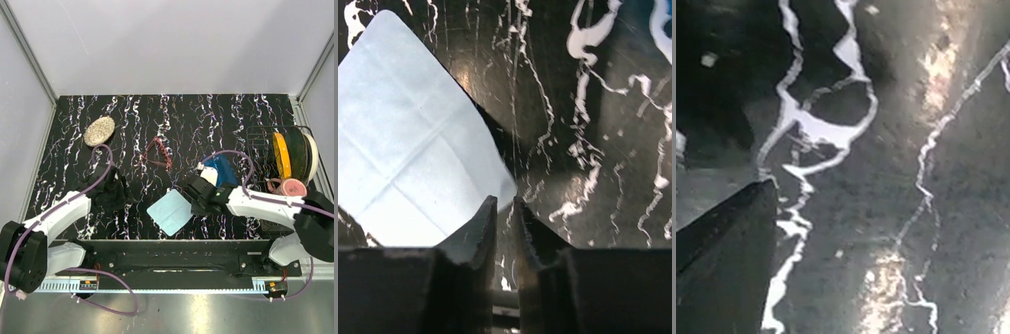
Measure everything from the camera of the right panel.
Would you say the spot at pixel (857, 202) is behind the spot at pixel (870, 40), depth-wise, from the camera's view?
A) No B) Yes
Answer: B)
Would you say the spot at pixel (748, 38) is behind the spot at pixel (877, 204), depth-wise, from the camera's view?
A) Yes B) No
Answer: B)
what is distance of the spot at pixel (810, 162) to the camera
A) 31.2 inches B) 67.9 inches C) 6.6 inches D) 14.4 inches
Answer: C)
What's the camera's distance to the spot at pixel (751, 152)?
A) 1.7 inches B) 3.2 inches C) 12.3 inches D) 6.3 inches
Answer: D)
